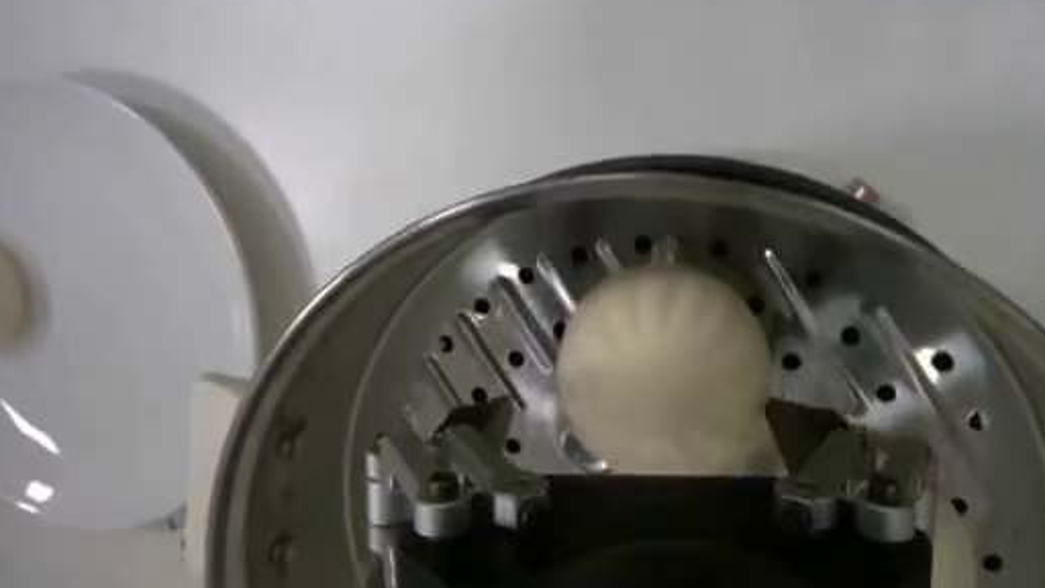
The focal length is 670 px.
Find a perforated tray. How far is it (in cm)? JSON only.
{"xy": [909, 386], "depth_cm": 24.3}
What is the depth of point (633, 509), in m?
0.156
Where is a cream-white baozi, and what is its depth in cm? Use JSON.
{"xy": [664, 366], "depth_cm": 21.9}
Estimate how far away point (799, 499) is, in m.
0.149
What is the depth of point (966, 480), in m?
0.244
